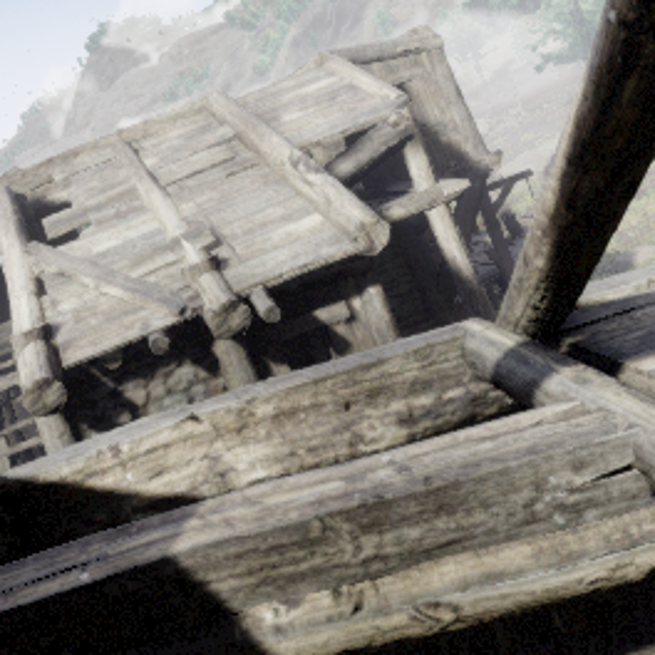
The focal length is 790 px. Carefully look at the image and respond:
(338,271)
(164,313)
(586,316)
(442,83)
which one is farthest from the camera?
(442,83)

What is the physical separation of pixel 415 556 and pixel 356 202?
7.17m

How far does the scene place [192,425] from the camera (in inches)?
264

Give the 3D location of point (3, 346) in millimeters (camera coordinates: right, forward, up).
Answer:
(-8120, 18908, -500)

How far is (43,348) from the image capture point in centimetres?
998

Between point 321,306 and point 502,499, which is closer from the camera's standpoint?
point 502,499

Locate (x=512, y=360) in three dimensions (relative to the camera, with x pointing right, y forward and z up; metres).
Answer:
(1.20, 5.99, -0.19)

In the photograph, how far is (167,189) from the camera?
42.8ft

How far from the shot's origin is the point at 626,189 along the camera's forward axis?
4.49m

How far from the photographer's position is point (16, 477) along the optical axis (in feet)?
21.8

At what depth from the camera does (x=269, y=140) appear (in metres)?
13.0

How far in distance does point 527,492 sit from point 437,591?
26.9 inches

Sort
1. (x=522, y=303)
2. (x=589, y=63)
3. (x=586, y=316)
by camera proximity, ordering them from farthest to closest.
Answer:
(x=586, y=316) > (x=522, y=303) > (x=589, y=63)

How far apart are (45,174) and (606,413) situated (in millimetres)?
12218

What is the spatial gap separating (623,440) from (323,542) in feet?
5.20

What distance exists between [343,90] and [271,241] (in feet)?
15.8

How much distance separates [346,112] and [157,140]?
139 inches

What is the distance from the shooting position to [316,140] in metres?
13.3

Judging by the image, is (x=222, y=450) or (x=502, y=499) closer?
(x=502, y=499)

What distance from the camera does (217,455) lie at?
6792 mm

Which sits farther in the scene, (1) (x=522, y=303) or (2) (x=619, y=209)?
(1) (x=522, y=303)

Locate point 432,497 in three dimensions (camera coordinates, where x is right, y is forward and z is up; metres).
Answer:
(0.49, 4.47, -0.85)

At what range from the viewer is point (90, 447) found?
674 cm
